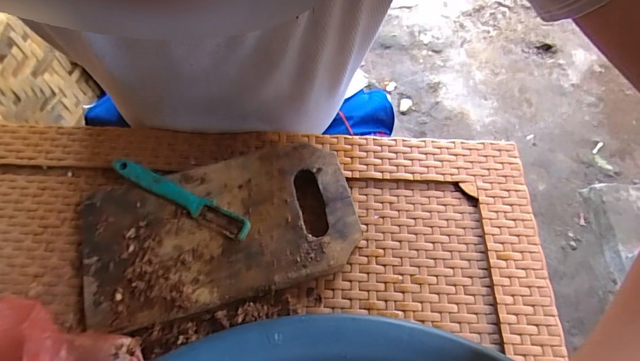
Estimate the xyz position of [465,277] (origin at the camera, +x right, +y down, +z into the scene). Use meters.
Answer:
(0.153, 0.102, 0.377)

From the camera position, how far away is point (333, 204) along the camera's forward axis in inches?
15.33

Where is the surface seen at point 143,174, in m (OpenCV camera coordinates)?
(-0.193, -0.006, 0.393)

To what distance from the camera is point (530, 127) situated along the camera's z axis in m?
1.370

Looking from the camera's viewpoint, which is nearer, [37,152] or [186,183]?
[186,183]

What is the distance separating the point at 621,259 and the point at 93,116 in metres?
1.382

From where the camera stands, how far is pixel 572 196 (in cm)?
123.3

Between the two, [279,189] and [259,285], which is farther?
[279,189]

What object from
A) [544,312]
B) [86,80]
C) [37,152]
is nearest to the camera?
[544,312]

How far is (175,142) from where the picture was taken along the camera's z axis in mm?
443

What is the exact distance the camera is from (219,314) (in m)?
0.353

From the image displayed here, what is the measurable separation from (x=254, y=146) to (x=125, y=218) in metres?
0.161

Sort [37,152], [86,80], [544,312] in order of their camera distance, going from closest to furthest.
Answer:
[544,312], [37,152], [86,80]

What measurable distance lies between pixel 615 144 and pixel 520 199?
1284 millimetres

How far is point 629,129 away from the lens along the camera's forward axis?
4.426ft

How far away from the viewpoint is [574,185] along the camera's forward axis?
125.2cm

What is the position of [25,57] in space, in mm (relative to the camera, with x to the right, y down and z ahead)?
(-699, -292, 852)

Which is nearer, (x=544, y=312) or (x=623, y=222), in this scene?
(x=544, y=312)

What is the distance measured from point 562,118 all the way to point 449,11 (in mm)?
665

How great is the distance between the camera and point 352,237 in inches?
14.79

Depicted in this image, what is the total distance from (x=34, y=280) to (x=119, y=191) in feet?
0.399

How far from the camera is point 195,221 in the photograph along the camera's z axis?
0.384 meters

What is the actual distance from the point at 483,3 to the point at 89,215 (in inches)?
71.84
